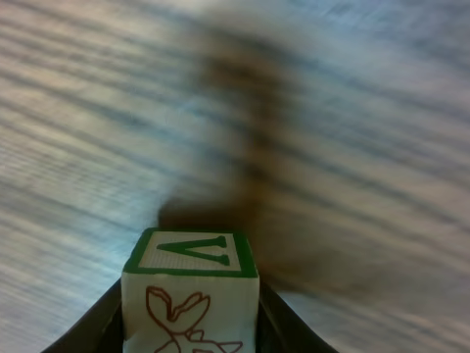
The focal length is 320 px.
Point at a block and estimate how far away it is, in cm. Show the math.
Position in the image: (189, 277)
Endpoints: (121, 290), (258, 290)
Apparent size = 258 - 121 = 137 px
Physical size ~ 3.1 cm
Distance from the camera = focal length * physical size / apparent size = 320 * 3.1 / 137 = 7.2 cm
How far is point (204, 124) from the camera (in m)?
0.091
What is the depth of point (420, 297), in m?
0.093
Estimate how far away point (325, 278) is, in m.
0.097
